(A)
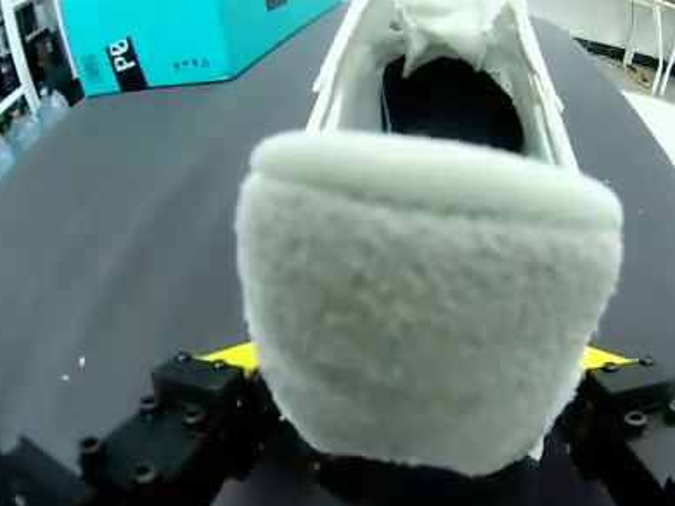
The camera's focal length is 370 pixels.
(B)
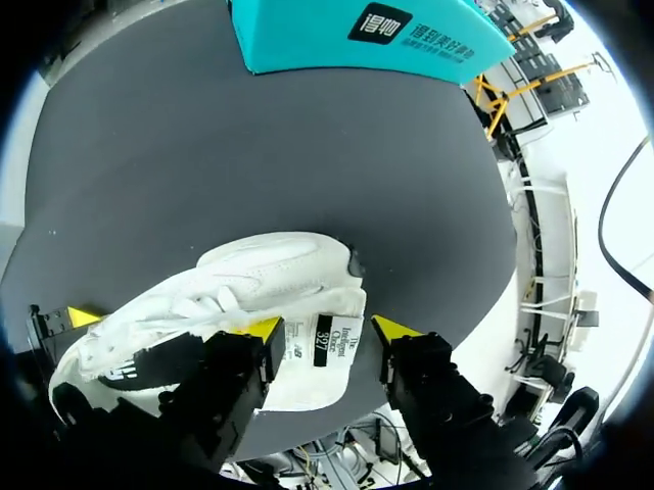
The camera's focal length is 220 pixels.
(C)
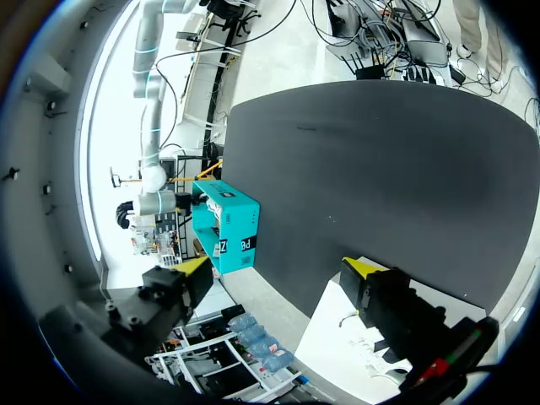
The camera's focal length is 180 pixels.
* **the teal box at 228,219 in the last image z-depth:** 58.2 centimetres
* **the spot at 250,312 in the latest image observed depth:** 244.1 centimetres
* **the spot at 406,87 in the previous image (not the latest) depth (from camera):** 23.2 centimetres
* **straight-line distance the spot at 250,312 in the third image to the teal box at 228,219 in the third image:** 259.2 centimetres
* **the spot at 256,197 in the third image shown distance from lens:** 67.8 centimetres
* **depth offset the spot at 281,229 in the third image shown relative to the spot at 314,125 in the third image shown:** 13.3 centimetres
